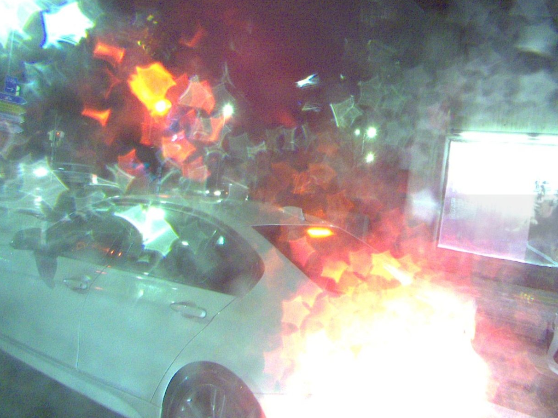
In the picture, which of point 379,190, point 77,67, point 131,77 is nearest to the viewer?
point 379,190

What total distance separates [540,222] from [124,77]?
2776 inches

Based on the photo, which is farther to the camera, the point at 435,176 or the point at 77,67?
the point at 77,67

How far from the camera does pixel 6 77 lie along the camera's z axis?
2529cm

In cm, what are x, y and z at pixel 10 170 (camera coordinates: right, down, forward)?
(-2570, -354, 4548)

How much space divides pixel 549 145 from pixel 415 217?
131 inches

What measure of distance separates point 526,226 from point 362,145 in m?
27.2

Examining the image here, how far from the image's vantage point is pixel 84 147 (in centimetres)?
5148

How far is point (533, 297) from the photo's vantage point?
29.4ft

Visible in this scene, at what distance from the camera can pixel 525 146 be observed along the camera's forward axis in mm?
9623

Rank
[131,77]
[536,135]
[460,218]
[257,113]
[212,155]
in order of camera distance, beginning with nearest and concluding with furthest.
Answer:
[536,135]
[460,218]
[257,113]
[131,77]
[212,155]

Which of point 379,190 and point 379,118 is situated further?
point 379,118

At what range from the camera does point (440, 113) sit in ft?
35.4

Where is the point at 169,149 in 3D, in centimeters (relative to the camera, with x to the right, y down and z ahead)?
(-299, -159, 1269)

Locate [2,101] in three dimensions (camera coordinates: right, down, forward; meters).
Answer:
(-14.67, -5.55, 25.28)

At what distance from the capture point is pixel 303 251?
286 cm

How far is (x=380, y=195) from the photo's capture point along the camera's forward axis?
15494mm

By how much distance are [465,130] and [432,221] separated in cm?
221

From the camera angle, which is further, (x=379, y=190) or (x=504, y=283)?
(x=379, y=190)

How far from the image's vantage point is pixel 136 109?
204ft

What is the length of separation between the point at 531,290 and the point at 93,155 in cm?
4044

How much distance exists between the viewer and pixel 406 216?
11.2 meters

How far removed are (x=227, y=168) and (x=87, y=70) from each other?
2439 cm
